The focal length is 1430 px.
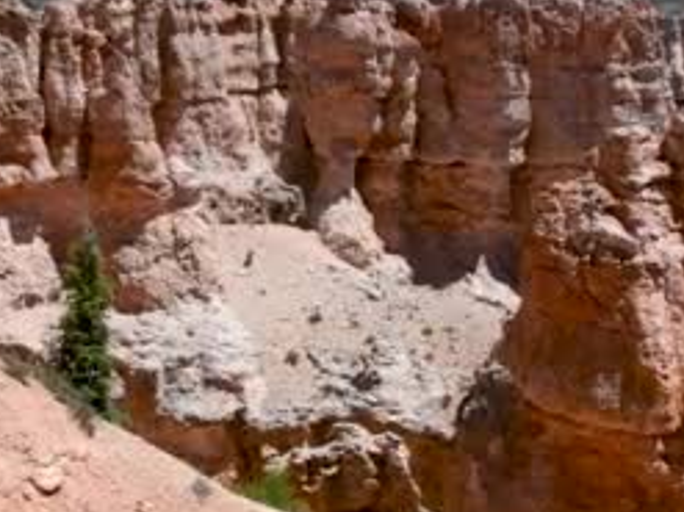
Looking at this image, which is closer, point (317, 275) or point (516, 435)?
point (516, 435)

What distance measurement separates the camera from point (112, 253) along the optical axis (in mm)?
35198

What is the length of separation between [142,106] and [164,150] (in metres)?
1.69

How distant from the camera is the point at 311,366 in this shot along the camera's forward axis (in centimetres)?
3343

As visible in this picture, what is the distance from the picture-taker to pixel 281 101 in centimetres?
4014

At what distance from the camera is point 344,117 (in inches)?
1574

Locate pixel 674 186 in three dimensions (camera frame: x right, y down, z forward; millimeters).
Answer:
(4822, -1030, 21639)

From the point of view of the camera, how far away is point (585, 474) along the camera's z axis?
2060 centimetres

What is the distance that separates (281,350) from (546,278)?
1426 centimetres

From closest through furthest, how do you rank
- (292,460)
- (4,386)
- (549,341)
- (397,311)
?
(4,386)
(549,341)
(292,460)
(397,311)

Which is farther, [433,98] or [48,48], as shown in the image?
[433,98]

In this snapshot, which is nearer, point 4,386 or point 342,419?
point 4,386

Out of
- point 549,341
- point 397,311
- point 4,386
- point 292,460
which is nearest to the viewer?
point 4,386

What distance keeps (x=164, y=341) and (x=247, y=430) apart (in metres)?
3.15

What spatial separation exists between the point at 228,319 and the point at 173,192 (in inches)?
159

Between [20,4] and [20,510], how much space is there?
21855mm

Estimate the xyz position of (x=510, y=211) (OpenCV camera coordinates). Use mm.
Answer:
(4717, -1268, 41211)

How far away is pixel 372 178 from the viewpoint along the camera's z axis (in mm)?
40837

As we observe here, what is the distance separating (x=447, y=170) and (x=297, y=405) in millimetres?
11713

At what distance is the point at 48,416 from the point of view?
16.6 m

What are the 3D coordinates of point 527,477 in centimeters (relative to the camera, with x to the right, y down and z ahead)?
(261, 314, 2110)

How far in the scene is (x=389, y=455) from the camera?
1169 inches

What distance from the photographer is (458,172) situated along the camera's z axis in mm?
41201
